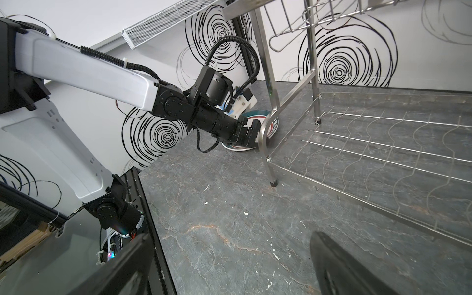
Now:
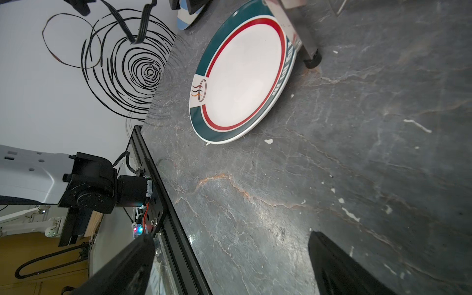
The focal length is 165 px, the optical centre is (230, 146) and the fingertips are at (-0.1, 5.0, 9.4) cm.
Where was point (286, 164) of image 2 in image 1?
[252, 227]
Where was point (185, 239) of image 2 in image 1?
[166, 267]
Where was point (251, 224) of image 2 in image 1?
[225, 258]
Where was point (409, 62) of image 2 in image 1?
[304, 200]
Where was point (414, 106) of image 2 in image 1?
[303, 217]
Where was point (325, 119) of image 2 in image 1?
[274, 211]
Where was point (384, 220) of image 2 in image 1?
[287, 260]
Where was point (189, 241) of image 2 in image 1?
[169, 269]
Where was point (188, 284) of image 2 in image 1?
out of view
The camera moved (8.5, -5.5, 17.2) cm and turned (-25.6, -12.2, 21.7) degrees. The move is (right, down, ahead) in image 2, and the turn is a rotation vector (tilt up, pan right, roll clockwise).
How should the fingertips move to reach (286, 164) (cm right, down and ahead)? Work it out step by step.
Same point in image 1: (252, 227)
Lens distortion: small, but non-square pixels can throw off triangulation
Estimated depth ≈ 17.3 cm
Right of the camera ≈ 5.9 cm
Down from the camera ≈ 1.7 cm
From the fingertips = (right, down, depth) − fingertips = (5.9, 1.7, 17.3) − (-0.1, 5.0, 9.4) = (6.0, -3.3, 7.9) cm
Between the fingers? no
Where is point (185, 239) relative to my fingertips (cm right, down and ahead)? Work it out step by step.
Same point in image 1: (166, 267)
Lens distortion: small
Corrected for the turn = (166, 267) rotated by (25.6, 12.2, -21.7) degrees = (238, 182)
Shift in y = 182 − 239 = -57 px
Pixels from centre = 182 − 146 = 36 px
Depth = (focal length × move down − pixels from centre × move ahead) / shift = (165 × (-5.5) − 36 × 17.2) / (-57) = (-907.5 − 619.2) / (-57) = -1526.7 / (-57) = 26.8 cm
Right of the camera ≈ -7.4 cm
Down from the camera ≈ 14.1 cm
From the fingertips = (right, down, depth) − fingertips = (-7.4, 14.1, 26.8) − (-0.1, 5.0, 9.4) = (-7.3, 9.1, 17.4) cm
Between the fingers? no
